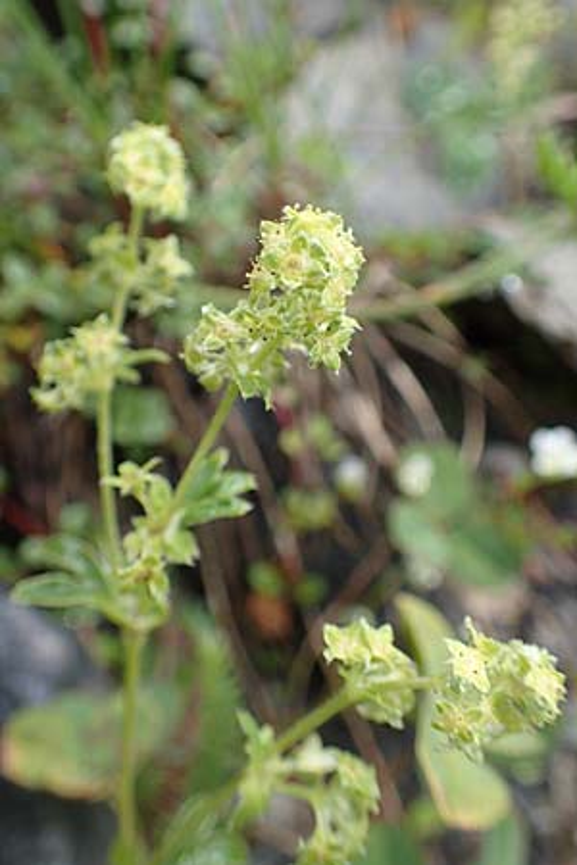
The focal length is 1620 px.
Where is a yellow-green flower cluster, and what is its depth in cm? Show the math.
Pixel: (283, 306)
Edge pixels: (214, 389), (347, 229)
Size in the image = sqrt((347 - 214)^2 + (389 - 229)^2) = 208 px
True size: about 1.6 cm
Distance = focal length * true size / size in the image = 1620 * 1.6 / 208 = 12.5 cm
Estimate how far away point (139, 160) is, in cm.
16.0
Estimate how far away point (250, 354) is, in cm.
13.2
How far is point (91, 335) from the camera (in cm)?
15.6
